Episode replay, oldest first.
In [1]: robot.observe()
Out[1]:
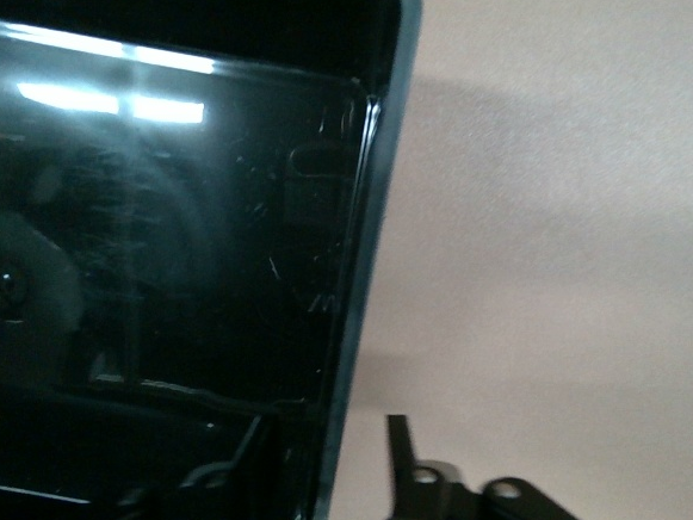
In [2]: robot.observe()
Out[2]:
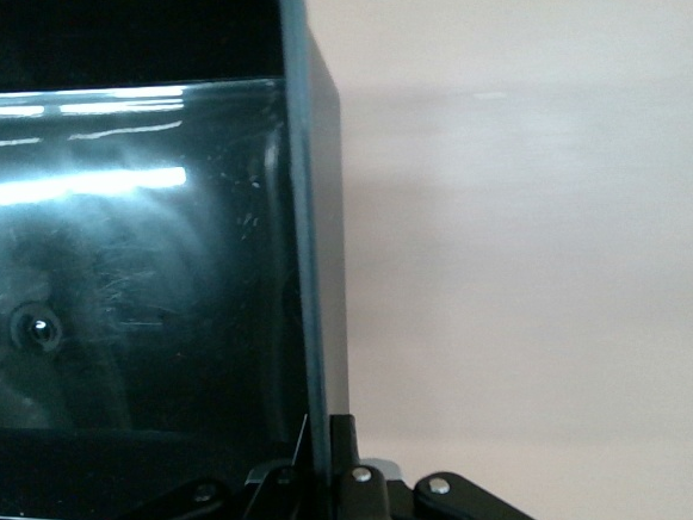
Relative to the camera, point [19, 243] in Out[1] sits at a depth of 205 mm.
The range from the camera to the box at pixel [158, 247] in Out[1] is 202 mm.
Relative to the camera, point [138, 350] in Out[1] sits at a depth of 213 mm.
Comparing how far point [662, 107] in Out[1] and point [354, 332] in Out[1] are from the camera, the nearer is point [354, 332] in Out[1].
